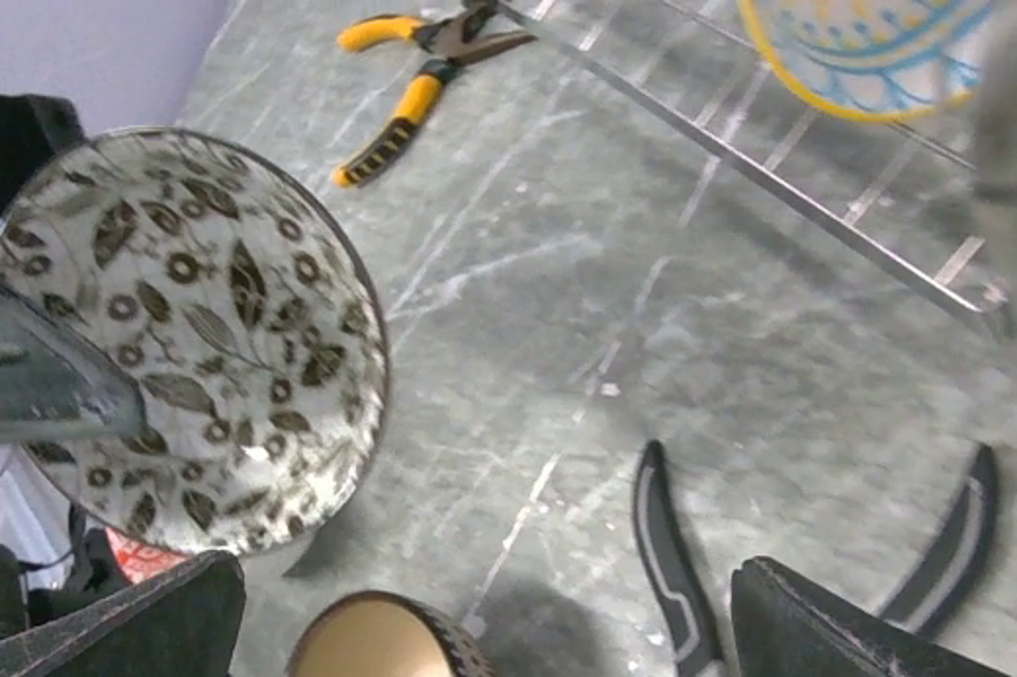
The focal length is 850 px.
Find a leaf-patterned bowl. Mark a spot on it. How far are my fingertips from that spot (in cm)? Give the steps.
Where the fingertips would meet: at (487, 572), depth ≈ 14.9 cm
Leaf-patterned bowl: at (167, 243), depth ≈ 23.5 cm
Forward = object depth - fingertip depth = 23.5 - 14.9 = 8.6 cm
Right of the fingertips ≈ -9.2 cm
Down from the fingertips ≈ -8.0 cm
Straight-line distance = √(forward² + right² + down²) = √(8.6² + (-9.2)² + (-8.0)²) = 14.9 cm
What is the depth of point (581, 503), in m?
0.37
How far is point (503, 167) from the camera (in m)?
0.44
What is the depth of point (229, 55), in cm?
65.5
